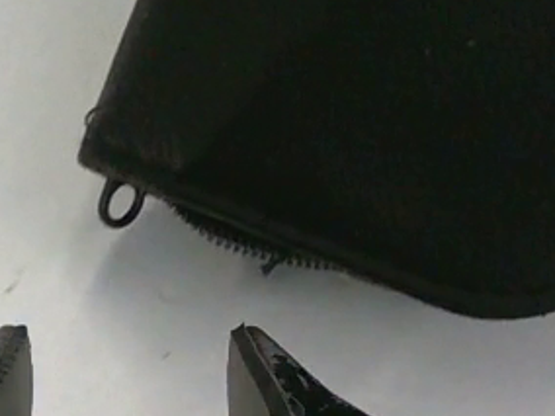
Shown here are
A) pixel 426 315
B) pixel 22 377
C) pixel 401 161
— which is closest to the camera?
pixel 22 377

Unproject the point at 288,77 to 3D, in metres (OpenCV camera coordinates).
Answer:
(0.001, -0.022, 0.144)

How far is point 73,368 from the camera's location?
162mm

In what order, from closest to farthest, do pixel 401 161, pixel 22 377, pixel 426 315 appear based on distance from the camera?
1. pixel 22 377
2. pixel 401 161
3. pixel 426 315

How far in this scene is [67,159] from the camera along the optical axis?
0.164 metres

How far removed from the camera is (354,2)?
0.145m

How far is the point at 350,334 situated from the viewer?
16.4 cm

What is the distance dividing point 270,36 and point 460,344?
68 mm

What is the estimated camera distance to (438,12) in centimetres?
14.6

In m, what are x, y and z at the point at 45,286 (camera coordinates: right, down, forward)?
(-0.046, 0.016, 0.162)

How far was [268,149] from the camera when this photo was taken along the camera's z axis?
0.469ft

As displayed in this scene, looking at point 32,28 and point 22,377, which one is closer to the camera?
point 22,377

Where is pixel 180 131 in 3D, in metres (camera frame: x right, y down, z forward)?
(-0.017, -0.013, 0.143)

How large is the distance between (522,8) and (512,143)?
0.073 ft

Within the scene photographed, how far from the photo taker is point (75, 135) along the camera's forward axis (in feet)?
0.539

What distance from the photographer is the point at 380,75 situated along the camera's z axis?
0.475 ft

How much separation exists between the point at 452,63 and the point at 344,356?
0.057m

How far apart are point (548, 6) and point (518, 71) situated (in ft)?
0.038

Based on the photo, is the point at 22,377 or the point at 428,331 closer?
the point at 22,377

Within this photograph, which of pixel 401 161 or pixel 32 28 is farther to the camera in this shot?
pixel 32 28

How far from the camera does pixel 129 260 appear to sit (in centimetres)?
16.3
